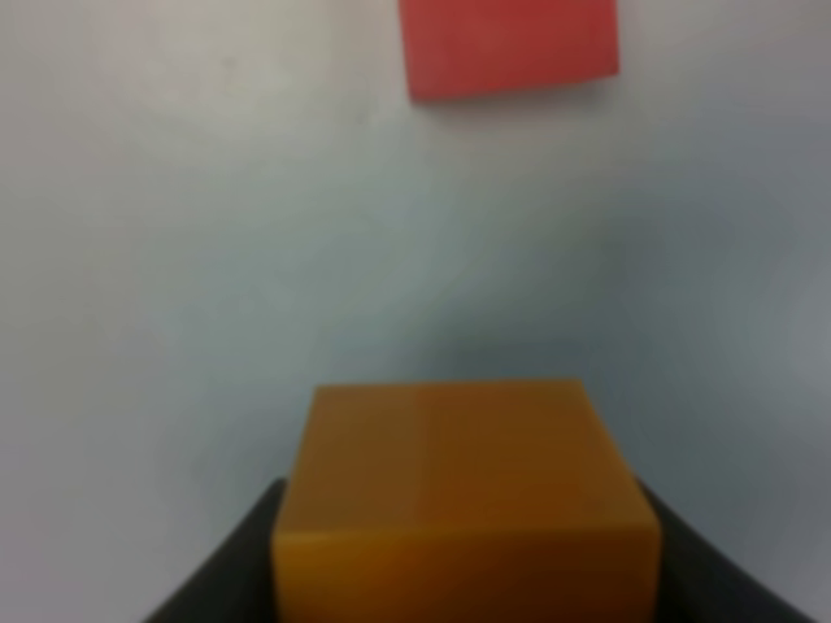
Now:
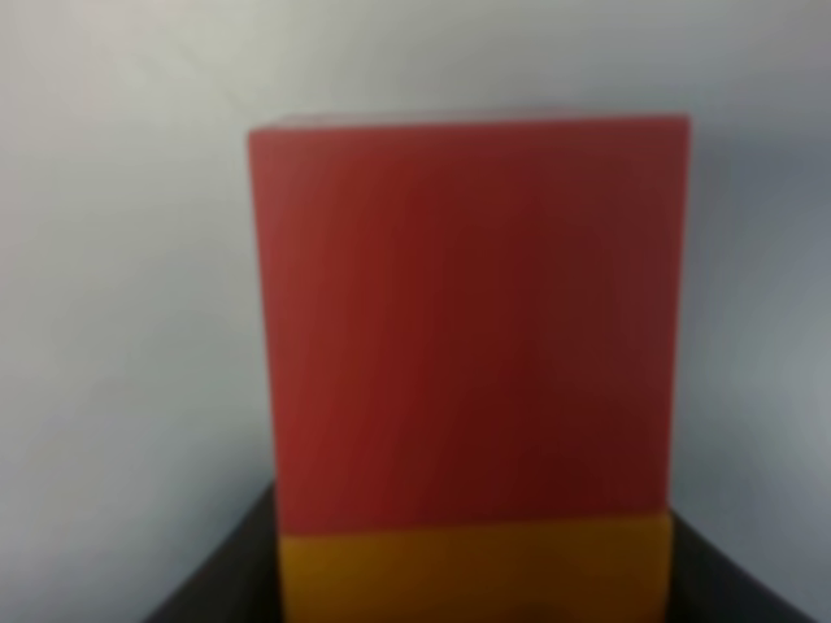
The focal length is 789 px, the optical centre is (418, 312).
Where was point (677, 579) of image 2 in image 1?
on the gripper
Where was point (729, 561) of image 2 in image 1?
on the gripper
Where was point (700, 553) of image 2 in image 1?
on the gripper
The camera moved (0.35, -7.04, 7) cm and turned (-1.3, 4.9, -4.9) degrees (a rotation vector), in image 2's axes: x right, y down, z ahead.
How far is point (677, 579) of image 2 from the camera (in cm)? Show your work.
Match in image 1: it moves with the camera, so can't triangulate
Depth ≈ 11.2 cm
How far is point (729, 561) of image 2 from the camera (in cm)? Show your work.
Match in image 1: it moves with the camera, so can't triangulate
Depth ≈ 10.3 cm
